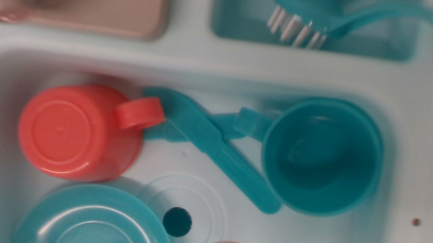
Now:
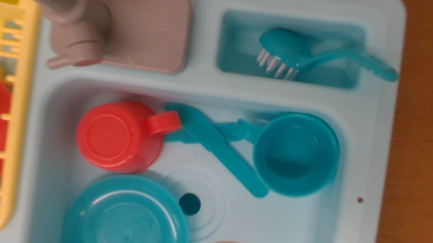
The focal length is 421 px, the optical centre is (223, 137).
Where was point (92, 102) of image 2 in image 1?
[46, 86]
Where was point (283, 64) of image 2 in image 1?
[306, 26]
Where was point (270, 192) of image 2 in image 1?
[283, 208]
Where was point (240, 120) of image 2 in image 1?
[243, 109]
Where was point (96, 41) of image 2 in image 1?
out of view
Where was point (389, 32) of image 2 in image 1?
out of view
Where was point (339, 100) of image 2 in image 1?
[387, 77]
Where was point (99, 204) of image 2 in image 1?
[56, 225]
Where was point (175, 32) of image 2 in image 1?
out of view
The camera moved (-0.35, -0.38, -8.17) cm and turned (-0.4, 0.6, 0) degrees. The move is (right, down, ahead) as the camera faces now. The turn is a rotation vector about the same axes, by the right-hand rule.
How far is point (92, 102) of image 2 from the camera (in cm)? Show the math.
Same point in image 1: (46, 86)
Lens distortion: small
Corrected for the turn = (46, 86) rotated by (0.4, -0.6, 0) degrees = (41, 83)
Shift in x = 41 − 92 = -51 px
Pixels from centre = 41 − 223 = -182 px
Depth = (focal length × move right − pixels from centre × move ahead) ÷ shift = (421 × (-0.35) − (-182) × (-8.17)) ÷ (-51) = (-147.35 − 1486.94) ÷ (-51) = -1634.29 ÷ (-51) = 32.0 cm
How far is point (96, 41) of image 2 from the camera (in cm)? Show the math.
Same point in image 1: out of view, so can't triangulate
Estimated depth ≈ 23.2 cm
